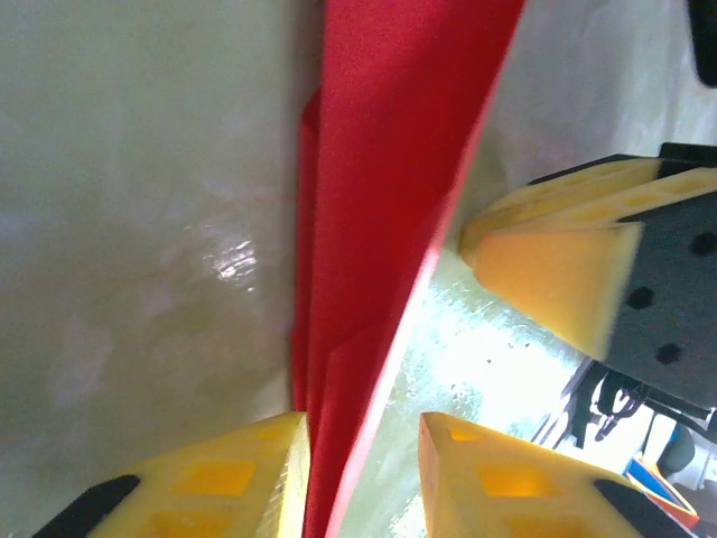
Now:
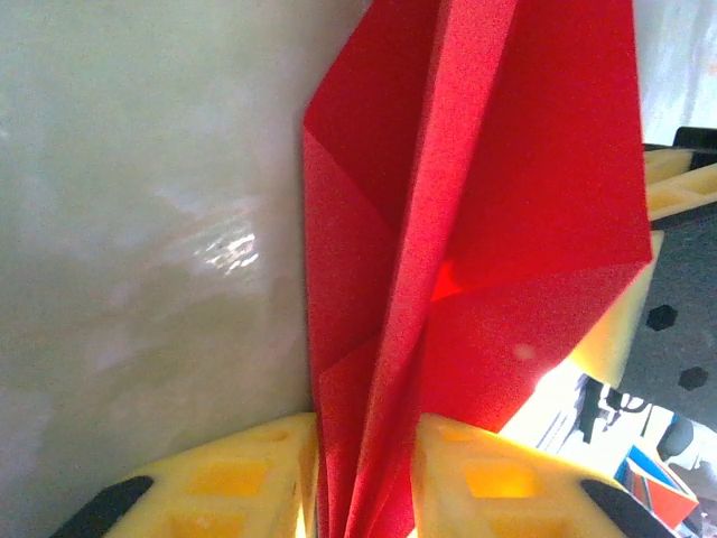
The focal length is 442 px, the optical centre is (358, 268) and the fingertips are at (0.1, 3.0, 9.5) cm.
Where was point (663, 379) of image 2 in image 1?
[643, 354]
